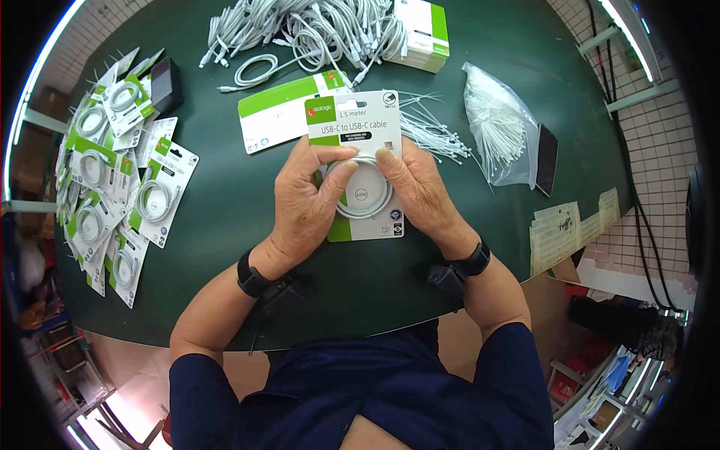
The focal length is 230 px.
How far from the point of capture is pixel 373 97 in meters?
0.218

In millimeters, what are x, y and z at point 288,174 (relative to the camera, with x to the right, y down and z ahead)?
(-64, -47, 219)

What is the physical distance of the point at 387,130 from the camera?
0.234 metres

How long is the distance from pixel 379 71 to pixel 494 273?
389 mm

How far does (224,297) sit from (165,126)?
0.340m

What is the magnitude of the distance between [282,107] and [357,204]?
20.7 centimetres

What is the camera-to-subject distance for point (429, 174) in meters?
0.229

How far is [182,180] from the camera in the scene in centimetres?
31.1

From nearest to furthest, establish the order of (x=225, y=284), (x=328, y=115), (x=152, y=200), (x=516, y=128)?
1. (x=328, y=115)
2. (x=225, y=284)
3. (x=152, y=200)
4. (x=516, y=128)

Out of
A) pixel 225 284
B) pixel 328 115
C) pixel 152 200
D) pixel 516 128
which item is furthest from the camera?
pixel 516 128

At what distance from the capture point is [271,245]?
25.3cm

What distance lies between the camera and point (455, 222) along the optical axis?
0.250 metres

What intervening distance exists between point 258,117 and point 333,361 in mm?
387

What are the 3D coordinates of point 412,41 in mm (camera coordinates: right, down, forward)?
(103, -313, 298)

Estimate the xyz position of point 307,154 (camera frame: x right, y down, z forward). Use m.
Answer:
(-0.044, -0.066, 0.216)

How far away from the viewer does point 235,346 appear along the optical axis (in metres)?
0.305

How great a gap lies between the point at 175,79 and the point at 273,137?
0.304 meters

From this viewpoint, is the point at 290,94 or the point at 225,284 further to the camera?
the point at 290,94

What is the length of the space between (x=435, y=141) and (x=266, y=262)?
308 millimetres

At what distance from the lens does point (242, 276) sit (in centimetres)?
24.8

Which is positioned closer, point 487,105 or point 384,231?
point 384,231

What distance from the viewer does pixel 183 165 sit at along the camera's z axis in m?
0.311

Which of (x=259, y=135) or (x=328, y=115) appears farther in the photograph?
(x=259, y=135)
